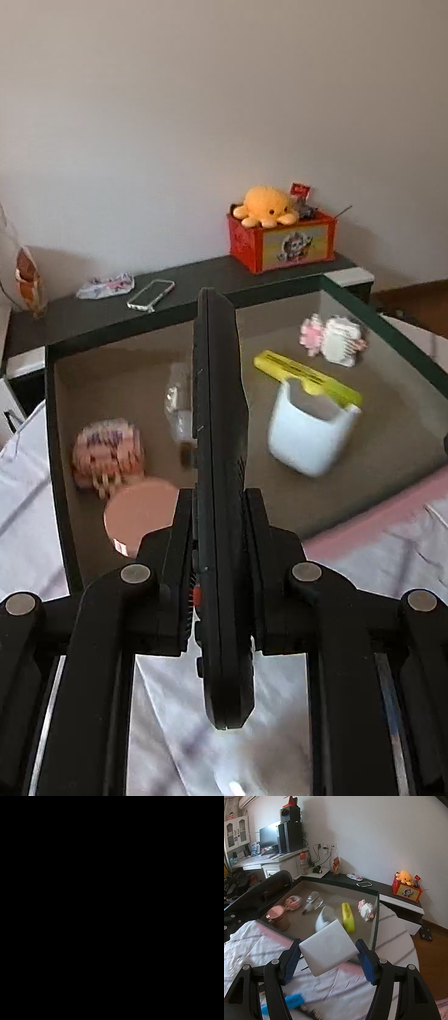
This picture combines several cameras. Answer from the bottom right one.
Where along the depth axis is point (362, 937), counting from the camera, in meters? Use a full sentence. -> In this image, the depth of point (362, 937) is roughly 0.241m.
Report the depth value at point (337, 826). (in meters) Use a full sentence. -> The distance from the camera to point (337, 826) is 0.928m.
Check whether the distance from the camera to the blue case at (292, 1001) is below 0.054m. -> No
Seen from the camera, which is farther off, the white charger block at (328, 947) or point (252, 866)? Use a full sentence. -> For the white charger block at (328, 947) versus point (252, 866), the deeper object is point (252, 866).
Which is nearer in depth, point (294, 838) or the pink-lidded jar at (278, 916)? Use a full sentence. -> Between the pink-lidded jar at (278, 916) and point (294, 838), the nearer to the camera turns out to be the pink-lidded jar at (278, 916).
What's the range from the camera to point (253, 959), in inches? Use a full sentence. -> From the lens, point (253, 959) is about 6.8in away.
